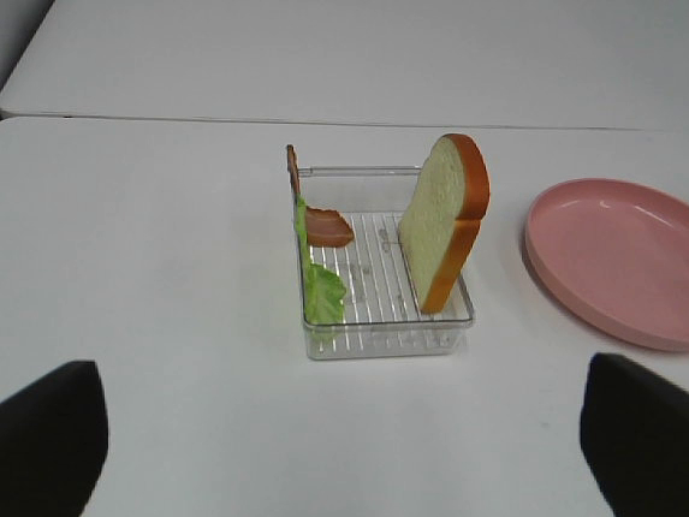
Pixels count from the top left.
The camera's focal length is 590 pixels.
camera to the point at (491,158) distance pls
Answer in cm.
approximately 68.5 cm
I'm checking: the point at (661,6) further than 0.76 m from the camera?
yes
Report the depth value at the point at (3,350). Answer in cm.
approximately 45.2 cm
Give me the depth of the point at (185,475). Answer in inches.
approximately 15.8 in
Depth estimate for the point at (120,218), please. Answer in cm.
approximately 56.1 cm
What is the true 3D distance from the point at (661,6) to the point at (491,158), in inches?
approximately 24.5 in
